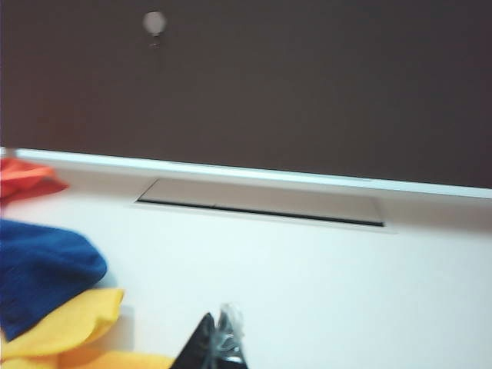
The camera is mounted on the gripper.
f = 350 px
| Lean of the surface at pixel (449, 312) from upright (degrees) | 90 deg |
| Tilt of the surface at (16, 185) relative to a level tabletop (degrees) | 61 deg |
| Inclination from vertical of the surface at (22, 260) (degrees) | 58 deg |
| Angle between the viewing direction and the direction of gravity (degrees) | 66 deg |
